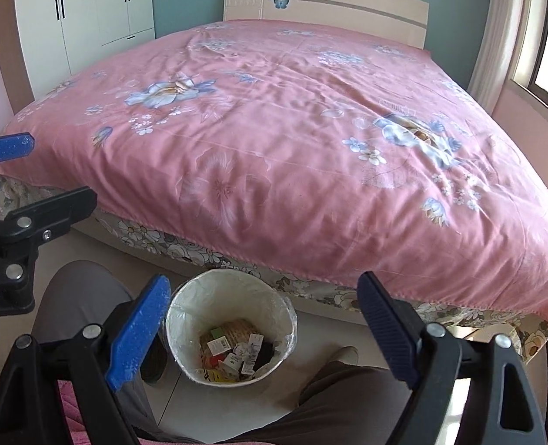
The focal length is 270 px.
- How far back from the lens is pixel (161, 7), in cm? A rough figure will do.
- 191 cm or so.
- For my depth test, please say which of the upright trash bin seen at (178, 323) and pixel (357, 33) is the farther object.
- Pixel (357, 33) is the more distant one.
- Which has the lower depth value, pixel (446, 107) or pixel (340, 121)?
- Closer: pixel (340, 121)
